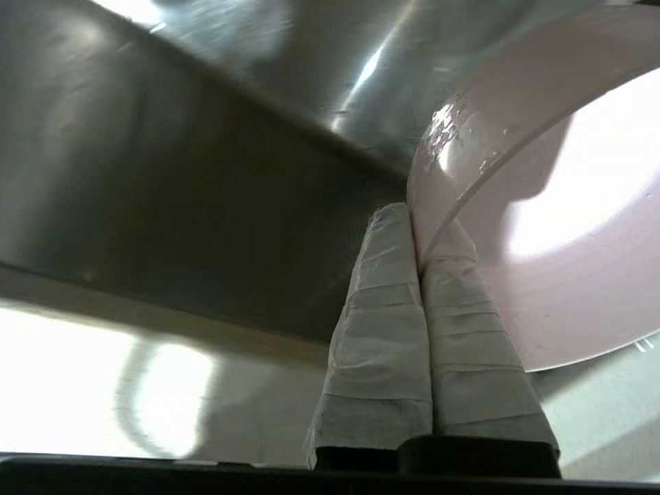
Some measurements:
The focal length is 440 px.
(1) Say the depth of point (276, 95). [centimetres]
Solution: 33.4
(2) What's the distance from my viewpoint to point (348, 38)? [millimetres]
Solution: 321
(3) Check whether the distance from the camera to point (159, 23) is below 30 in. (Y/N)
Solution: Y
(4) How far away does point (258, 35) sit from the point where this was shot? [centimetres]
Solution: 30.9
